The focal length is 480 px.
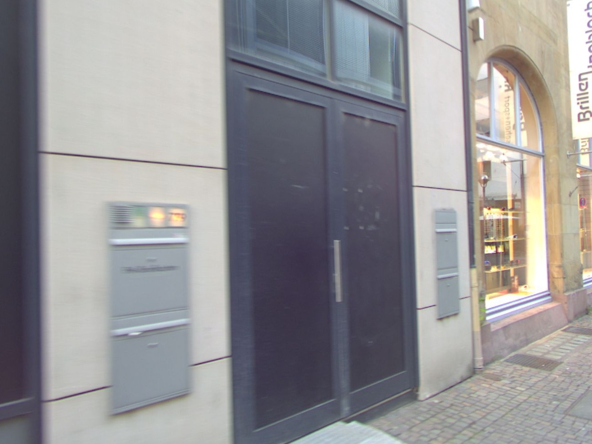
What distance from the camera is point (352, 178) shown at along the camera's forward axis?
3574 millimetres

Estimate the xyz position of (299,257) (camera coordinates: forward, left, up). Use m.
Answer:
(3.07, -0.02, -0.22)

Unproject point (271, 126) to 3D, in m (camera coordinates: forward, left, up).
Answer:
(2.97, 0.15, 0.57)

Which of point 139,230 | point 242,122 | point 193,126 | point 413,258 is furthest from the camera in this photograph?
point 413,258

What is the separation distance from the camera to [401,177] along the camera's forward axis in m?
3.96

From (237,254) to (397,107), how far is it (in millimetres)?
2086

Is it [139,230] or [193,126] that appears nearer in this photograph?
[139,230]

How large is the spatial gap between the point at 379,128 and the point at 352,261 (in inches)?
41.0

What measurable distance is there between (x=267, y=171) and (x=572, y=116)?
22.9 ft

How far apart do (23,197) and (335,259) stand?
6.57ft

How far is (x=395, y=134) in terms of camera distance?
13.1 ft

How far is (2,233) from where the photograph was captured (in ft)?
6.12

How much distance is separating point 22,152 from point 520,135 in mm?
6644

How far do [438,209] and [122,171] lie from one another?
2.95 meters

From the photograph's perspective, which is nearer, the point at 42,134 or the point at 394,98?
the point at 42,134

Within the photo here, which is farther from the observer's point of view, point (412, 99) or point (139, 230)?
point (412, 99)

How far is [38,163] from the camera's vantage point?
1946 millimetres

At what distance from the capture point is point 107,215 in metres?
2.19

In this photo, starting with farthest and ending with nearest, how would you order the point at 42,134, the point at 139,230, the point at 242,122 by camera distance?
the point at 242,122, the point at 139,230, the point at 42,134

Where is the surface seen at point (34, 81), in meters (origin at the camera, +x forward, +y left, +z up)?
(1.94, 1.09, 0.57)

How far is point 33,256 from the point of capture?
195 centimetres

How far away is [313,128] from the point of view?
3.26 metres

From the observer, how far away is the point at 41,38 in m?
1.97
